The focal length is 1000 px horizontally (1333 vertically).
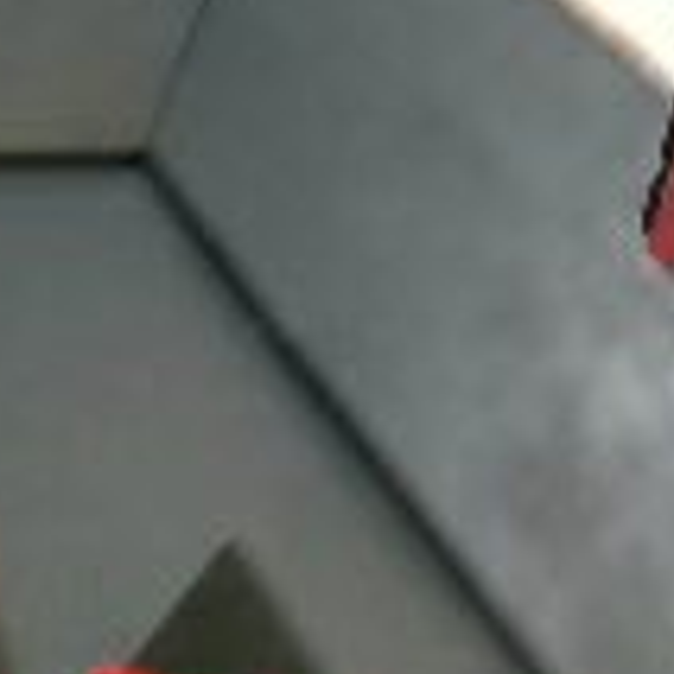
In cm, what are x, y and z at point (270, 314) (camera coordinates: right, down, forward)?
(-3.0, -0.9, 46.5)

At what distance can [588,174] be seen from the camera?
18.18 inches

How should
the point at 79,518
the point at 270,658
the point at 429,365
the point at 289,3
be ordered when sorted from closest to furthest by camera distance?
the point at 270,658 < the point at 79,518 < the point at 429,365 < the point at 289,3

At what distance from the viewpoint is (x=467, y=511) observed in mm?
414

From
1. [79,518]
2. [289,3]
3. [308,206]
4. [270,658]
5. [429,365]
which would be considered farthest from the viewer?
[289,3]

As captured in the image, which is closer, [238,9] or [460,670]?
[460,670]

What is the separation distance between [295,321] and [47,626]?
17.8cm

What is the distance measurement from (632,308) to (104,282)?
0.754 feet

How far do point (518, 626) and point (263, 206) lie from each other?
190 millimetres

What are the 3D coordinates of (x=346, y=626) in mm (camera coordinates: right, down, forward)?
(4, 77, 369)

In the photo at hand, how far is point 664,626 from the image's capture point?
38.6cm

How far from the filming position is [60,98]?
46.9 cm

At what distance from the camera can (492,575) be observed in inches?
15.86

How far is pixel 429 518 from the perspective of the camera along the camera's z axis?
0.416 m

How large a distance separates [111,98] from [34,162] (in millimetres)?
45

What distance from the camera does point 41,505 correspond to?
339 mm

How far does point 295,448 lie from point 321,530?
0.037 m

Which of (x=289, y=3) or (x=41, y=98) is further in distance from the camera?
(x=289, y=3)

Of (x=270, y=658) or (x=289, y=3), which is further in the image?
(x=289, y=3)

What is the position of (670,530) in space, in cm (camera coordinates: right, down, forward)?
(13.2, 5.7, 39.8)

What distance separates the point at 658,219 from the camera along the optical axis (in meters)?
0.129

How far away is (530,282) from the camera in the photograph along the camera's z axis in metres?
0.446

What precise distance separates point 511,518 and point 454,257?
96 millimetres
